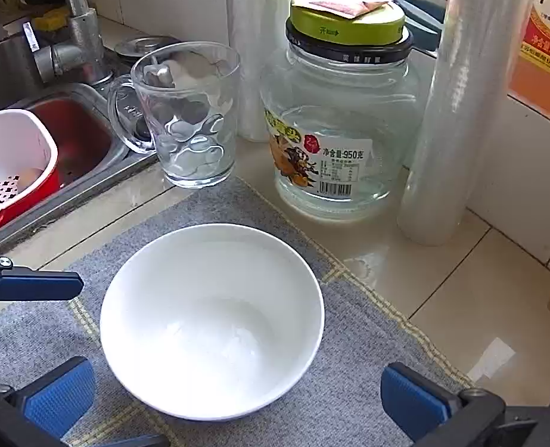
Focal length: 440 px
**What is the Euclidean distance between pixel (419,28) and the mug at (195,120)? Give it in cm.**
17.7 centimeters

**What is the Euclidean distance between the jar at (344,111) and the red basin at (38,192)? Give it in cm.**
26.2 centimeters

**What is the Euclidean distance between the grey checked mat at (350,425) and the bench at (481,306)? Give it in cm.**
12.7 centimeters

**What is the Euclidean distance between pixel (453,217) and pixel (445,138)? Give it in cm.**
6.4 centimeters

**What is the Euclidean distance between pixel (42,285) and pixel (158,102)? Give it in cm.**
14.2 centimeters

